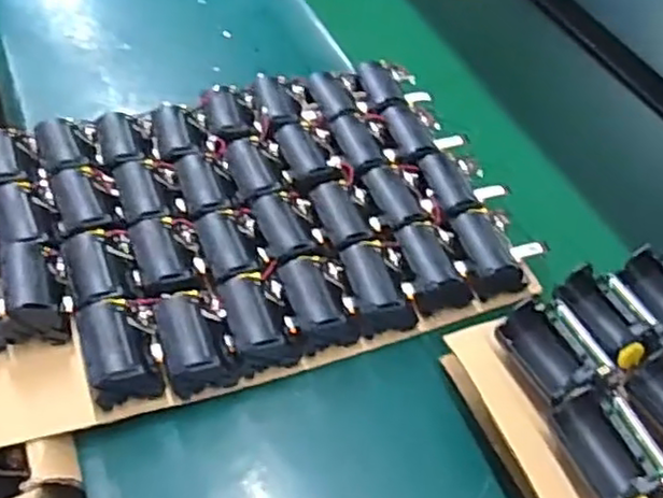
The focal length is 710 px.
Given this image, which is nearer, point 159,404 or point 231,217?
point 159,404

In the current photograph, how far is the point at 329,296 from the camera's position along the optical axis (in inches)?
20.94

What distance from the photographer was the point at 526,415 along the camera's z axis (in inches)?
18.23

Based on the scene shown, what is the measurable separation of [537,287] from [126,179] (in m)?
0.352

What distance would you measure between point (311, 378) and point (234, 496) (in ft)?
0.332

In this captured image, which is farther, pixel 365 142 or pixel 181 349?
pixel 365 142

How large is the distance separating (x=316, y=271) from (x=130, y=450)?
0.183 m

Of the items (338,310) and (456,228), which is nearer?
(338,310)

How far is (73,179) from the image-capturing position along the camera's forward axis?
0.580 meters

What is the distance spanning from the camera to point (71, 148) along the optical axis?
607mm

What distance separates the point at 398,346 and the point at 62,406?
247mm

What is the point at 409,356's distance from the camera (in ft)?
1.806

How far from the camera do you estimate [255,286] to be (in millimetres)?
530

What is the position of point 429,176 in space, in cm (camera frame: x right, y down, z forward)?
(8.5, -6.2, 61.9)

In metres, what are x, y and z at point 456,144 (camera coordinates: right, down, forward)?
(0.121, -0.100, 0.688)

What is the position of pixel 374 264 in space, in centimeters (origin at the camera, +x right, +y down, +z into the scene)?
(3.3, 1.2, 55.1)

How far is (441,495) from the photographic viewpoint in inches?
19.53

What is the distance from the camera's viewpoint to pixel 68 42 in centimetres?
79.8

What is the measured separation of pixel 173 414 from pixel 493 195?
1.106 ft

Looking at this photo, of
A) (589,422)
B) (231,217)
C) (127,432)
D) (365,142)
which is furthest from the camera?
(365,142)

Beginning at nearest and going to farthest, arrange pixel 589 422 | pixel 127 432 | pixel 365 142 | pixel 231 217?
pixel 589 422 < pixel 127 432 < pixel 231 217 < pixel 365 142

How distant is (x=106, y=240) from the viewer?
0.548 meters

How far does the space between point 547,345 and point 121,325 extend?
29.2 cm
